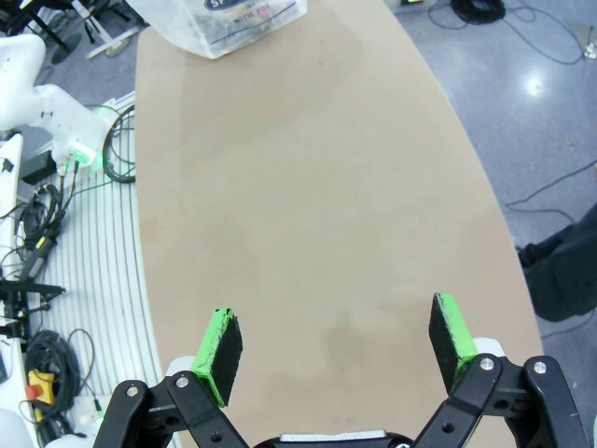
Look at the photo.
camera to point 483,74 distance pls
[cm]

Its depth is about 133.6 centimetres.

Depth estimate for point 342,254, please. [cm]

44.5 centimetres from the camera.

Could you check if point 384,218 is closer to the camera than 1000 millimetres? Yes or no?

Yes.

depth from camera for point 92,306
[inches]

About 20.2 inches.

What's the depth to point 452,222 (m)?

That's 0.426 metres.

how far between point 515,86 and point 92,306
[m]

Looks like 1.795 metres.

